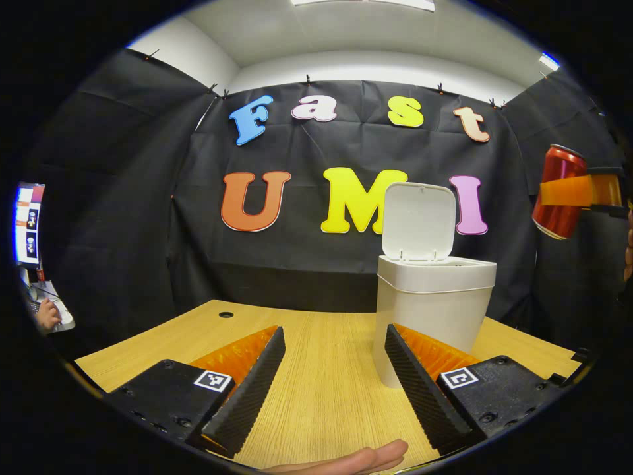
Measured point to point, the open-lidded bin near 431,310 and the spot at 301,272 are 528 mm apart.
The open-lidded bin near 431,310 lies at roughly 259 mm from the camera.
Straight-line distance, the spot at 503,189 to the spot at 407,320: 888 mm.
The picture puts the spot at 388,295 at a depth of 323 mm.
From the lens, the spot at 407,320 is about 266 mm away.
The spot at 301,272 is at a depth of 738 mm.
